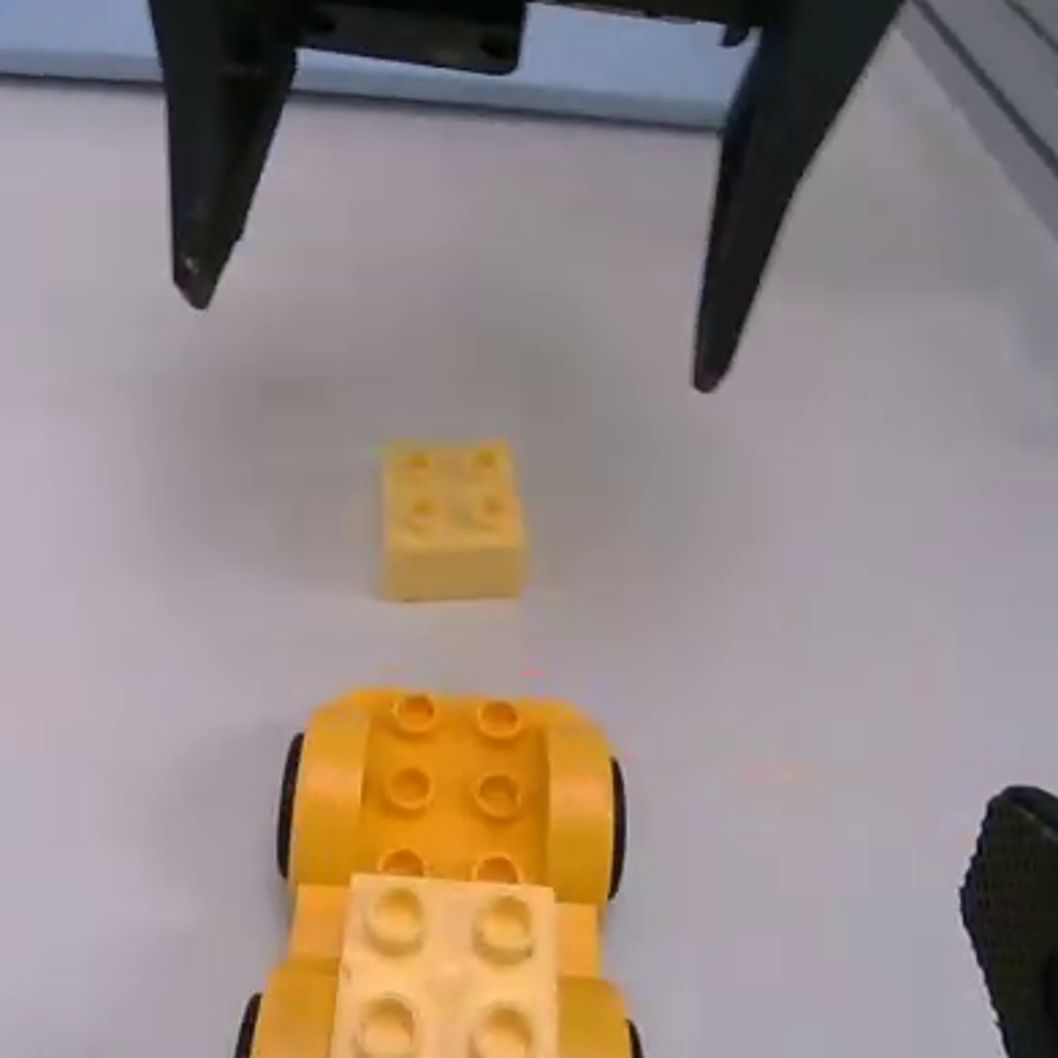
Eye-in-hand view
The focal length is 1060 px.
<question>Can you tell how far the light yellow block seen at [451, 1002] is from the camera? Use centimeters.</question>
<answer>~14.9 cm</answer>
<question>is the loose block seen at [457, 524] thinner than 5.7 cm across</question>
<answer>Yes</answer>
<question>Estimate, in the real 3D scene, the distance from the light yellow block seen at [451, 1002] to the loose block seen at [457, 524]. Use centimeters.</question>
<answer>~11.7 cm</answer>
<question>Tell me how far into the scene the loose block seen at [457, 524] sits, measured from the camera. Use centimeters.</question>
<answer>~24.7 cm</answer>
